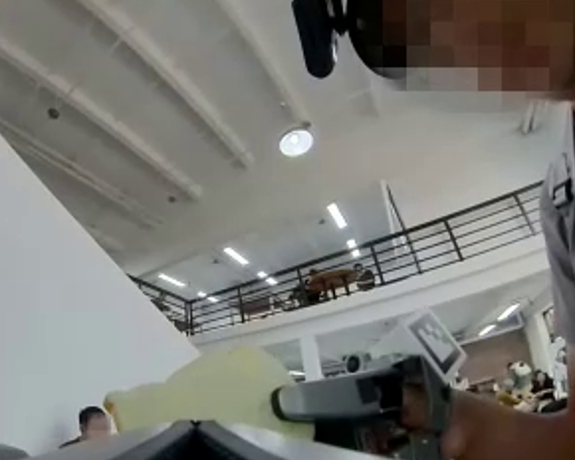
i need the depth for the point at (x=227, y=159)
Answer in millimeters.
It's 6533 millimeters away.
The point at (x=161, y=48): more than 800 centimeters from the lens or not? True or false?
False
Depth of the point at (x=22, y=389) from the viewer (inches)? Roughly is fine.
Its depth is about 52 inches.
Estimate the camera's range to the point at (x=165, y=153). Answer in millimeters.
The point at (x=165, y=153) sits about 5911 millimeters away.
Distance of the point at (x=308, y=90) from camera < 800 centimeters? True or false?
True
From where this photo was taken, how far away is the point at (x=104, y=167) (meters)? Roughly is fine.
I'd estimate 5.57 meters.
